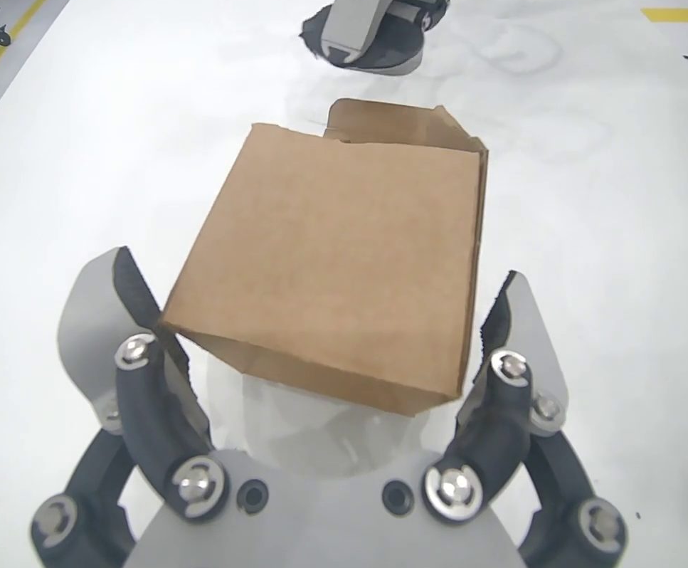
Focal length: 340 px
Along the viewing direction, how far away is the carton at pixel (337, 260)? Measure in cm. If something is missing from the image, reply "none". around 9.4 centimeters
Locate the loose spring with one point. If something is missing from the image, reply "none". none
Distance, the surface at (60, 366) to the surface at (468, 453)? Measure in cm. around 19.6 centimeters
